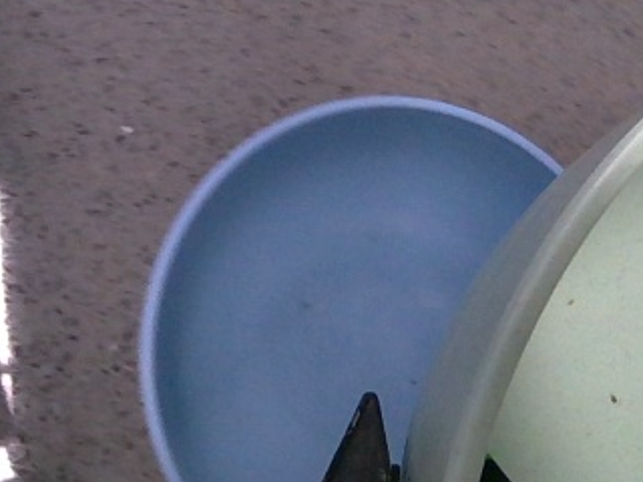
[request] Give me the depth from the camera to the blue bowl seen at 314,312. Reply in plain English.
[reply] From where the picture was taken, the blue bowl seen at 314,312 is about 8.9 inches away.
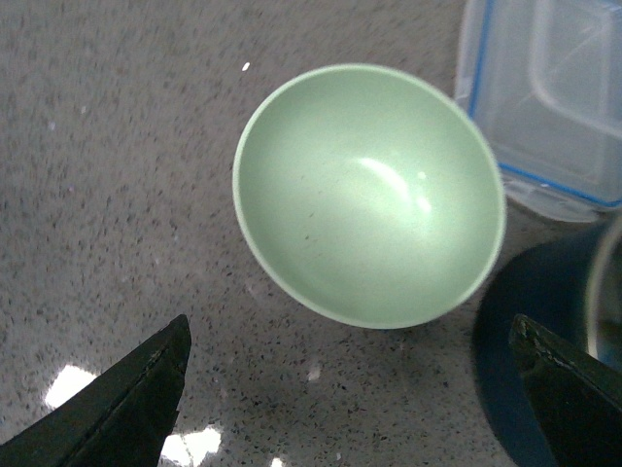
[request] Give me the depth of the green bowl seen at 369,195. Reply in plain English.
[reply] From where the picture was taken, the green bowl seen at 369,195 is about 9.1 inches away.
